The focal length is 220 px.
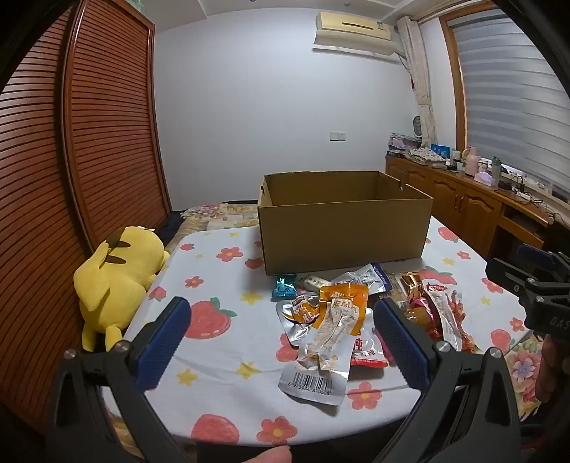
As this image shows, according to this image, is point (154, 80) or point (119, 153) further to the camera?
point (154, 80)

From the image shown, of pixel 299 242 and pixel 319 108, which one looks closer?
pixel 299 242

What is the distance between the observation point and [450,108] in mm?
1349

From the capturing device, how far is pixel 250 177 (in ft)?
7.18

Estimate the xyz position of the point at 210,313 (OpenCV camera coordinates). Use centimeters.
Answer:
(-10.5, 11.1, 29.0)

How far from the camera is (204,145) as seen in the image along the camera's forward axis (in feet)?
6.48

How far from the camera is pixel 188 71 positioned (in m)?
1.58

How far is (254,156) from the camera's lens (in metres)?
2.09

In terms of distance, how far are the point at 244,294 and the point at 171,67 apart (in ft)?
7.97

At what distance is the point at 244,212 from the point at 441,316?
4.287 feet

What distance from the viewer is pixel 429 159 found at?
4.936ft

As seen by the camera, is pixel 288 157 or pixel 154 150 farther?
pixel 288 157

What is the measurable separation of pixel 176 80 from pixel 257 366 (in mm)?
2449

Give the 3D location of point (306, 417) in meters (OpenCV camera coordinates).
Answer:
(0.022, 0.171, 0.153)

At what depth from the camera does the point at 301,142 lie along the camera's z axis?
2.07 meters

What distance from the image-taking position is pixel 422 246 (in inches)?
14.21

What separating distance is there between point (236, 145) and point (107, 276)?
1.84 metres

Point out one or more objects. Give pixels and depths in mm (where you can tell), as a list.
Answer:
- orange-and-silver packet [331,334]: 212 mm
- small teal wrapper [284,286]: 311 mm
- yellow plush toy [117,278]: 502 mm
- open cardboard box [342,231]: 330 mm
- slatted wooden wardrobe [107,124]
- red-and-white packet [367,351]: 214 mm
